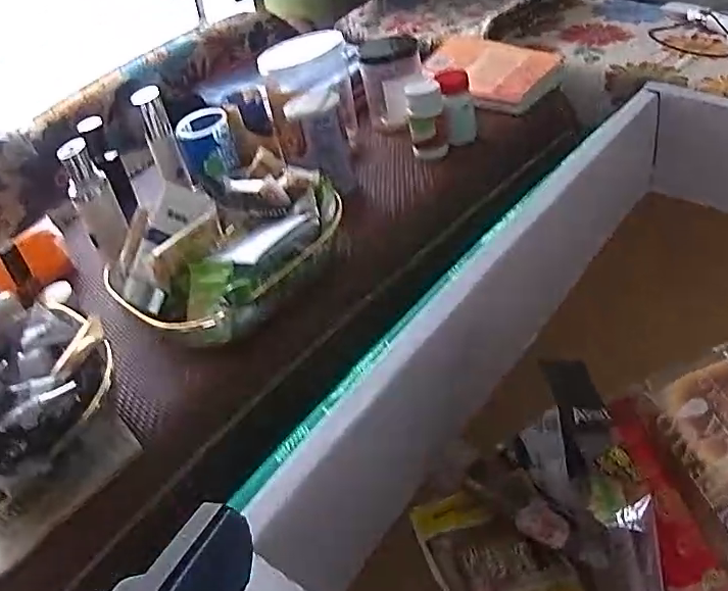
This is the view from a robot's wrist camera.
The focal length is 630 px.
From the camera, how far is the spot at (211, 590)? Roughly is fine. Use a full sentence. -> The spot at (211, 590) sits 0.10 metres from the camera.
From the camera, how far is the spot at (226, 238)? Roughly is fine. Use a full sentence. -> The spot at (226, 238) sits 0.63 metres from the camera.
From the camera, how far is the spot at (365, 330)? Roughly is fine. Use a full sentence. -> The spot at (365, 330) sits 0.63 metres from the camera.
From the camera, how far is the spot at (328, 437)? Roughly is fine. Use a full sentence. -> The spot at (328, 437) sits 0.26 metres from the camera.
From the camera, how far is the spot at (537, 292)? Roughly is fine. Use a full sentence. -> The spot at (537, 292) sits 0.39 metres from the camera.
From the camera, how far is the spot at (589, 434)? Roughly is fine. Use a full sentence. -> The spot at (589, 434) sits 0.27 metres from the camera.
